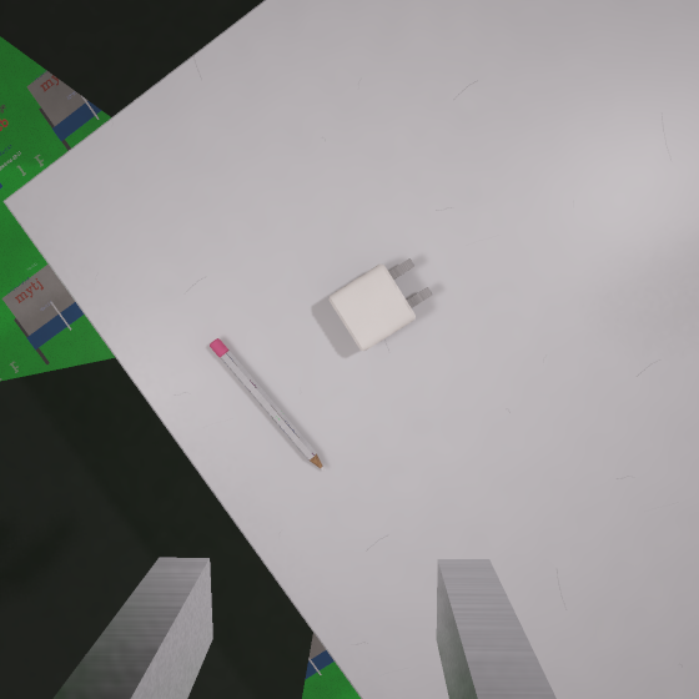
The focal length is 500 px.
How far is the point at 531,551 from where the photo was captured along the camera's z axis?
0.354 metres

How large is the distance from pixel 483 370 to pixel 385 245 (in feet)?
0.356

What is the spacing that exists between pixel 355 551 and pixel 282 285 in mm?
195

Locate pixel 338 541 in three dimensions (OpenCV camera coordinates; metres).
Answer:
(-0.008, 0.137, 0.359)

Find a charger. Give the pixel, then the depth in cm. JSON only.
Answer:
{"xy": [376, 305], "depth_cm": 32.1}

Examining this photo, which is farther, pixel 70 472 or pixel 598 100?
pixel 70 472

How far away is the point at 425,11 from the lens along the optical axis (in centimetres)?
32.6

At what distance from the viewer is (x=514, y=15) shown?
0.324 metres

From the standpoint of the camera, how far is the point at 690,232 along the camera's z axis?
1.088 ft

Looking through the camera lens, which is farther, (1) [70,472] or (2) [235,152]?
(1) [70,472]

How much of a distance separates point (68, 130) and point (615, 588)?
1.215 m

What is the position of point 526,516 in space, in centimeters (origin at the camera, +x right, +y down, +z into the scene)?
(12.4, 11.7, 35.2)

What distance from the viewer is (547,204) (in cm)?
33.4

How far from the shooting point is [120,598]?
682mm

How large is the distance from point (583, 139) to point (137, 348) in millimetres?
332

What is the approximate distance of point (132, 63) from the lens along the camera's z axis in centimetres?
76.5

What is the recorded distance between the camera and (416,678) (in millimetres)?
366

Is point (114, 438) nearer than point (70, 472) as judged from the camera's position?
No

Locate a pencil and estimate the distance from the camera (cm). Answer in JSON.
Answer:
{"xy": [265, 402], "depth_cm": 34.5}
